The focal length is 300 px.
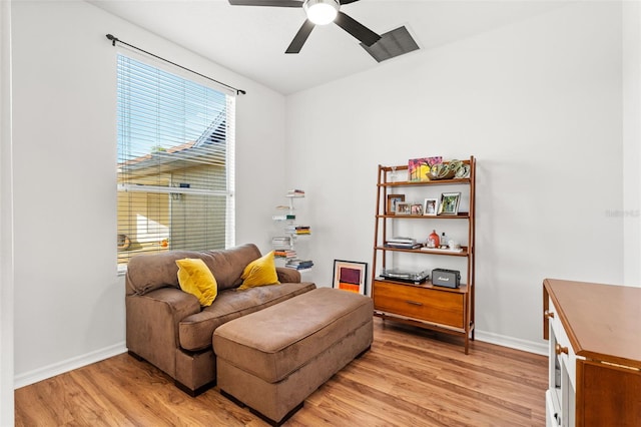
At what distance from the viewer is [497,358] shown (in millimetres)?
2500

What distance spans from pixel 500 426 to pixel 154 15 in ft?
12.8

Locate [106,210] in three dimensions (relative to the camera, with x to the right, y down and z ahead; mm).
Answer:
(-1802, -21, 2559)

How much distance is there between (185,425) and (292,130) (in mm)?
3533

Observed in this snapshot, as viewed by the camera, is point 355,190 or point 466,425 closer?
point 466,425

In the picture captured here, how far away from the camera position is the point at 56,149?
2277 mm

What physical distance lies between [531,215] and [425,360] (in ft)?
5.06

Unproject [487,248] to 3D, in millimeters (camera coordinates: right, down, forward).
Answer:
(1563, 324, 2846)

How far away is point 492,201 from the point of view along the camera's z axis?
2816mm

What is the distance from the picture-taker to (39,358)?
2195 mm

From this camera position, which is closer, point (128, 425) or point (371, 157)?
point (128, 425)

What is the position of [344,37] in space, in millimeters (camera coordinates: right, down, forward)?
(227, -1694, 2926)

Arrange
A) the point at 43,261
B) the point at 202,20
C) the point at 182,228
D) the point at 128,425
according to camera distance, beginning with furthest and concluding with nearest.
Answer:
the point at 182,228
the point at 202,20
the point at 43,261
the point at 128,425

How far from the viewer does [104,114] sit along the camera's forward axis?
2545 millimetres

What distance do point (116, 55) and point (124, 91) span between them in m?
0.29

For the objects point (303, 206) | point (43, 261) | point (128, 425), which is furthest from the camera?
point (303, 206)

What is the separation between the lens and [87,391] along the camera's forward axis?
6.67 feet

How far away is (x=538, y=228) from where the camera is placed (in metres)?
2.61

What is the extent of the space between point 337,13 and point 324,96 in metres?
2.05

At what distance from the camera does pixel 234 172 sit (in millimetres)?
3691

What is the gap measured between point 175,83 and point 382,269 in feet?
9.64

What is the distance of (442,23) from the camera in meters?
2.72

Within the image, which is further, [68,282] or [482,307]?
[482,307]
